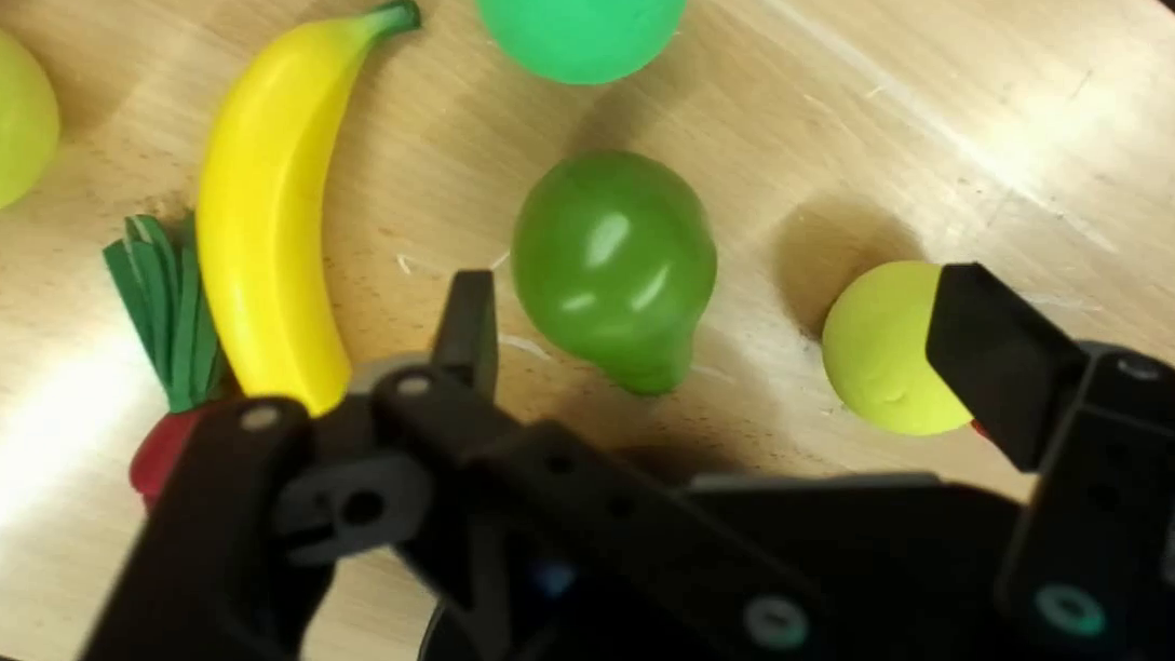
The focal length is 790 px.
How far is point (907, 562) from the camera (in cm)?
8.2
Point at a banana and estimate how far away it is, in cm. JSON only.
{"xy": [272, 208], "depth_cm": 23.7}
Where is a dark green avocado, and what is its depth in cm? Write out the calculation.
Pixel: (613, 255)
Opposite edges: (581, 360), (646, 157)
Size in the image = sqrt((646 - 581)**2 + (360 - 157)**2) = 213 px
Physical size ~ 6.5 cm
Distance from the camera = focal length * physical size / size in the image = 790 * 6.5 / 213 = 24.1 cm
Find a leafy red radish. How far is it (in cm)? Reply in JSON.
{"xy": [176, 305], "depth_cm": 26.6}
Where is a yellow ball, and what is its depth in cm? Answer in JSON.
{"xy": [882, 360], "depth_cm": 25.5}
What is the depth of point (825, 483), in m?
0.094
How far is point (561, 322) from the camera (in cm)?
23.5
